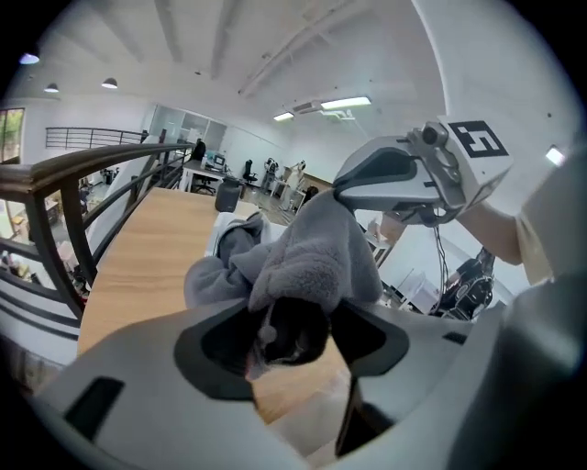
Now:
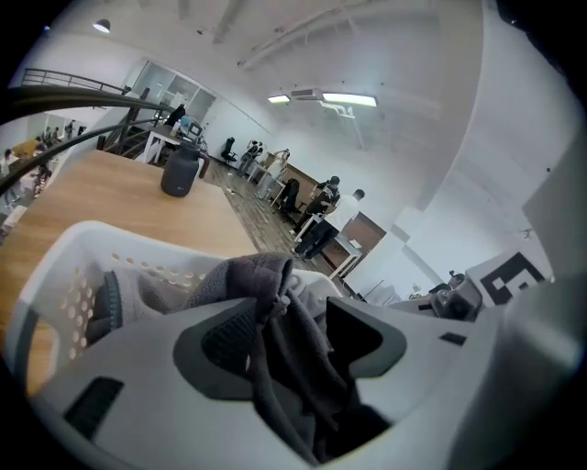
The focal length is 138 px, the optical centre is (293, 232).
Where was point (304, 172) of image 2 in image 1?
[320, 178]
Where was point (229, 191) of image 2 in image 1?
[258, 207]
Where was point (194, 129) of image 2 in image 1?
[219, 160]
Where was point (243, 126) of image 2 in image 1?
[257, 147]
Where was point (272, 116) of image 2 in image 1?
[281, 133]
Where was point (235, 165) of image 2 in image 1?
[257, 184]
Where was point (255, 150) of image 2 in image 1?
[273, 167]
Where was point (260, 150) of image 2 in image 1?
[276, 165]
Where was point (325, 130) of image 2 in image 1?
[332, 135]
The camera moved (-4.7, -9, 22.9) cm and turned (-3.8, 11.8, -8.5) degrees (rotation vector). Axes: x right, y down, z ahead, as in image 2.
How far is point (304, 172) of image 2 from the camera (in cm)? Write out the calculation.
Match in image 1: (320, 178)
Lens distortion: small
With the camera's turn undone = (320, 178) rotated by (3.8, -11.8, 8.5) degrees = (300, 171)
Disparity in x = 300 − 304 = -4 px, too small to triangulate
Depth ≈ 391.0 cm
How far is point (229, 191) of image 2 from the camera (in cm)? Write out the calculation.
Match in image 1: (258, 207)
Lens distortion: small
With the camera's turn undone = (258, 207) rotated by (3.8, -11.8, 8.5) degrees = (230, 187)
Disparity in y = 187 − 191 = -4 px, too small to triangulate
Depth ≈ 301.3 cm
